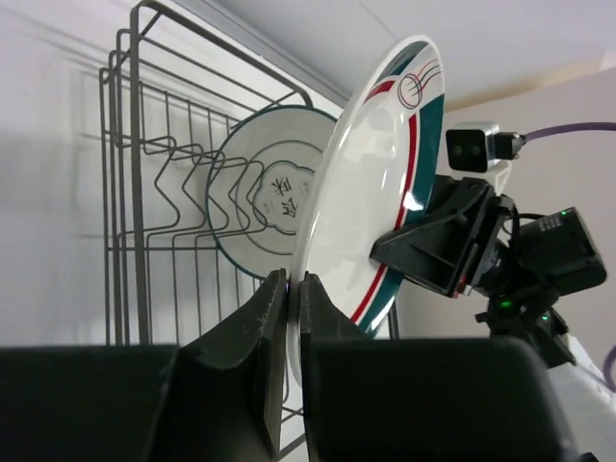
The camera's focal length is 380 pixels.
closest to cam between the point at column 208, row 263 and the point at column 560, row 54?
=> The point at column 208, row 263 and the point at column 560, row 54 differ in depth, and the closer of them is the point at column 208, row 263.
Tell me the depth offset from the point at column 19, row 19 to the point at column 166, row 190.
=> The distance from the camera to the point at column 166, row 190 exceeds that to the point at column 19, row 19 by 0.102 m.
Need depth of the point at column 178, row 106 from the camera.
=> Looking through the camera, the point at column 178, row 106 is about 0.447 m away.
